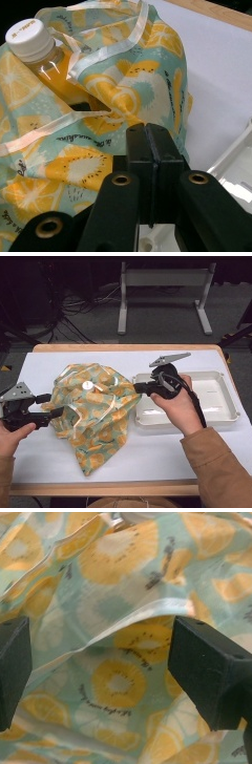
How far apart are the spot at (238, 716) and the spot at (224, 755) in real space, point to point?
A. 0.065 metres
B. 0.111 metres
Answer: B
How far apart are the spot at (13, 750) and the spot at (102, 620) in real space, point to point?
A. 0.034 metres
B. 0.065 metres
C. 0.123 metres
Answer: C
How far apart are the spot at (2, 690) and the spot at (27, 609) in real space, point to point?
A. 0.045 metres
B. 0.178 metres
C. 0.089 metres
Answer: C
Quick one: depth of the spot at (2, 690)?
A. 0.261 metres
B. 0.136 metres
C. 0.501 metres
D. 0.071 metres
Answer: D
